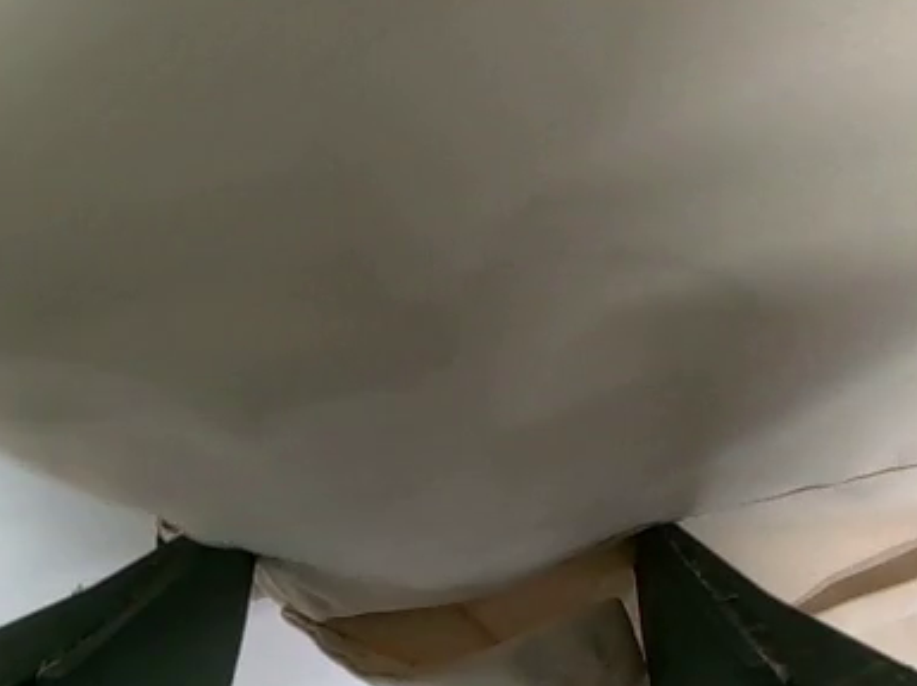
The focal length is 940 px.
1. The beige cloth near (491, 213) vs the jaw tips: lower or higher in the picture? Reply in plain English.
In the picture, the beige cloth near (491, 213) appears higher than the jaw tips.
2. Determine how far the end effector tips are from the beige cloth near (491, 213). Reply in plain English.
The distance separating the beige cloth near (491, 213) from the fingertips is 0.057 meters.
